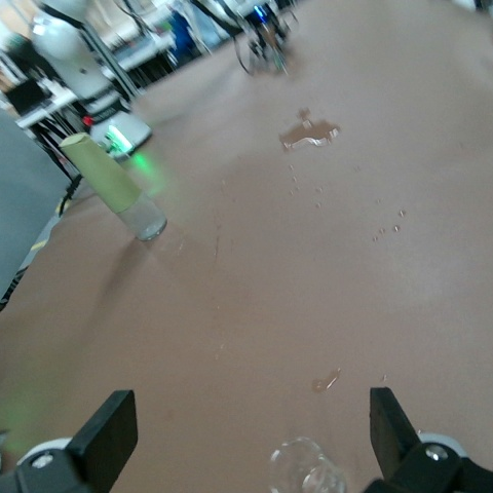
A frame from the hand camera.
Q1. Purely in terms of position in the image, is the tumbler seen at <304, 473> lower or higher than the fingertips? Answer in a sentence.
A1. In the image, the tumbler seen at <304, 473> appears lower than the fingertips.

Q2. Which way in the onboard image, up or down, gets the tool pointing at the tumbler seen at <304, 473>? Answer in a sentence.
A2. In this camera frame, the fingers aim at the tumbler seen at <304, 473> once they move down.

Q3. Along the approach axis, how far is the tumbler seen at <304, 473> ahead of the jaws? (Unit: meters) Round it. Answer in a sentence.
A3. The gripper's remaining advance to be level with the tumbler seen at <304, 473> is 0.19 m.

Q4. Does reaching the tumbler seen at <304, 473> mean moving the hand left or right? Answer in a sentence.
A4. Aligning the TCP with the tumbler seen at <304, 473> requires a shift to the right.

